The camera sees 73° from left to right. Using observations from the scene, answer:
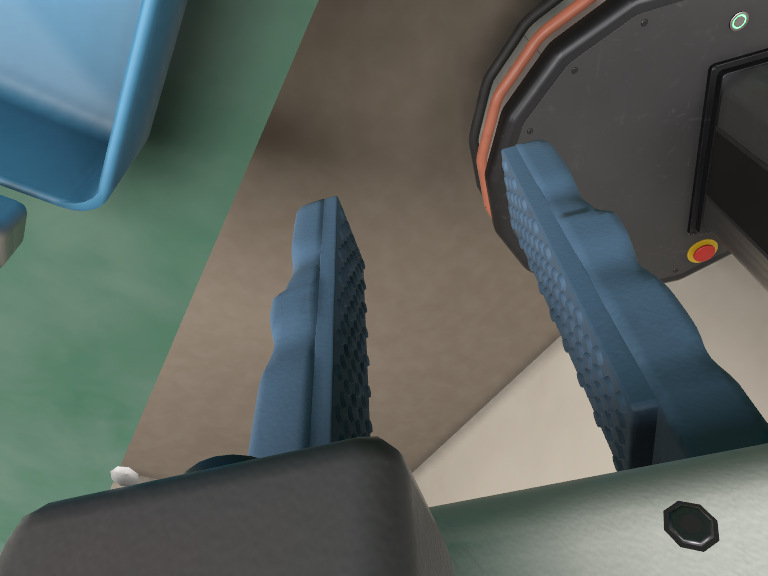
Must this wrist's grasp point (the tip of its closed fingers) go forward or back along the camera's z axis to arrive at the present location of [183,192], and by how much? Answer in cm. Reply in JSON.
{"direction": "forward", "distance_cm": 4.1}

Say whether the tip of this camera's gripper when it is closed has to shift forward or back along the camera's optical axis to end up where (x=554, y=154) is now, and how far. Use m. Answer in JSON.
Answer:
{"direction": "back", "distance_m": 0.021}

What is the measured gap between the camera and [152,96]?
0.138 meters

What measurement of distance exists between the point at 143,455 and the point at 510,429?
1.098 m

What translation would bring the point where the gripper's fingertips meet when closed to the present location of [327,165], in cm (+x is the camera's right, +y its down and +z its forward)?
(-9.9, -21.6, 84.7)

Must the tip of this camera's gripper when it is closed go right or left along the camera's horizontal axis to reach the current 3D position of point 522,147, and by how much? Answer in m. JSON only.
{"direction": "right", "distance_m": 0.040}

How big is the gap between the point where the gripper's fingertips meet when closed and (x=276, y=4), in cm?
6.5

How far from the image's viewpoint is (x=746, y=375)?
889 mm

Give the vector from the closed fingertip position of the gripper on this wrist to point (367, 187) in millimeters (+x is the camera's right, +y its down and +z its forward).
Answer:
(-24, -181, 882)

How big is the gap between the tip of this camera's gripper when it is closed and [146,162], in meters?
0.081

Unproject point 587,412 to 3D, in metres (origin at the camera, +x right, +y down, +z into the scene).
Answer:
(0.458, 0.280, 1.167)

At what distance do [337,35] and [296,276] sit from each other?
832mm

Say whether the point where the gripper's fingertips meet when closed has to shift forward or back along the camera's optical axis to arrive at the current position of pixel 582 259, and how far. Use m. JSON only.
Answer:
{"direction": "back", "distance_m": 0.047}

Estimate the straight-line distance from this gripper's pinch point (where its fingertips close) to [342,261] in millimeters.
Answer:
23

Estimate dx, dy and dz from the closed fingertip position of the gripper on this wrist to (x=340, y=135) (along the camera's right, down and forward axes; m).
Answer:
(-0.071, -0.262, 0.809)

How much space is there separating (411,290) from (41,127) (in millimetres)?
1067

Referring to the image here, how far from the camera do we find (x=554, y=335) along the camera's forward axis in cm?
132.7

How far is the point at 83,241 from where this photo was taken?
0.615 feet

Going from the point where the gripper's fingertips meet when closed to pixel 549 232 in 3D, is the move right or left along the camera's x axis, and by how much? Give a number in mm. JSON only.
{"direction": "right", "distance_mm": 39}

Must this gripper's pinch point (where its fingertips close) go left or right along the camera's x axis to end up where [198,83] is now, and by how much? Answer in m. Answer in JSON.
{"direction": "left", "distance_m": 0.047}
